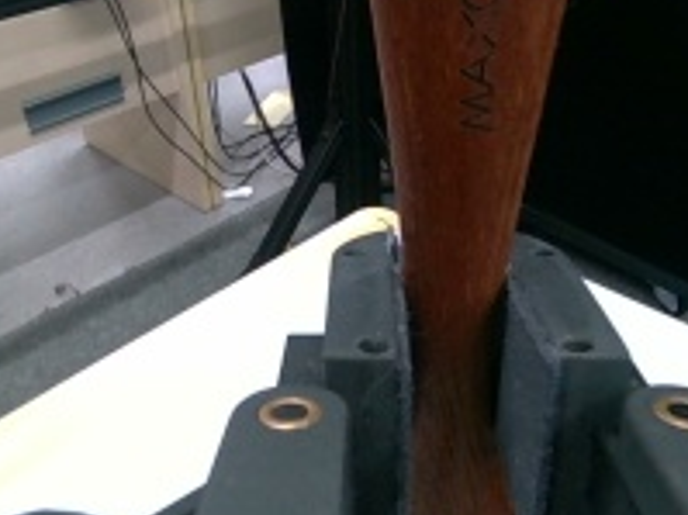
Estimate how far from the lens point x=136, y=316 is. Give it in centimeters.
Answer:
Point x=136, y=316 sits about 172.5 centimeters away.
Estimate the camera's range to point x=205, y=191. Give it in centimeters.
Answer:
The depth is 203.4 centimeters.
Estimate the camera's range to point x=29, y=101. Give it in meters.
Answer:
It's about 1.589 meters away.
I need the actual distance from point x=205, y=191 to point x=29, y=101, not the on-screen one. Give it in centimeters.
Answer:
About 55.1 centimeters.
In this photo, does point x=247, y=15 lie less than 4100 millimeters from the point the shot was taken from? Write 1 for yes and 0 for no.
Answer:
1
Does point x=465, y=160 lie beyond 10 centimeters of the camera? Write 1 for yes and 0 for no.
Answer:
0
